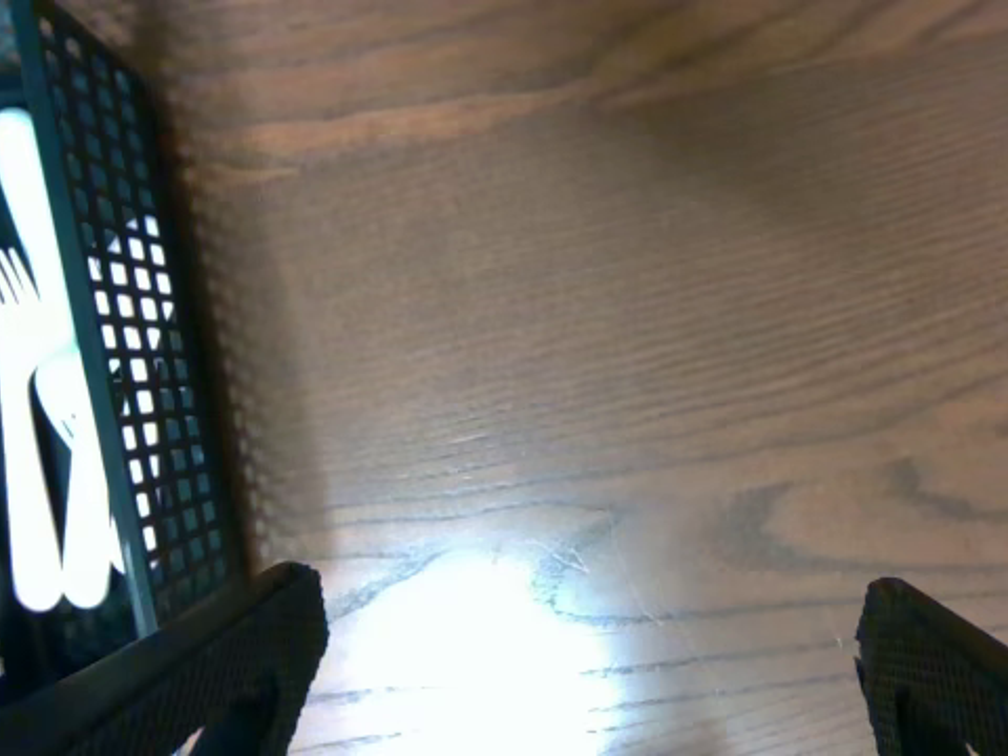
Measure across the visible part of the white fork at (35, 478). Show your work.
Physical size: about 15.6 cm
Edges: (9, 253), (51, 607)
Size in pixels = sqrt((51 - 9)^2 + (607 - 253)^2) = 356 px
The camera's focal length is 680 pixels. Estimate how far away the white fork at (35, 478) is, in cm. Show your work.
Distance = focal length * physical size / size in pixels = 680 * 15.6 / 356 = 29.8 cm
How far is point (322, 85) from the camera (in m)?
0.303
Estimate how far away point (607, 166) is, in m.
0.303
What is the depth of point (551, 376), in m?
0.306
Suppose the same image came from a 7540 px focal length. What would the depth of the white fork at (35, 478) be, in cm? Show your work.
Distance = focal length * physical size / size in pixels = 7540 * 15.6 / 356 = 330.4 cm
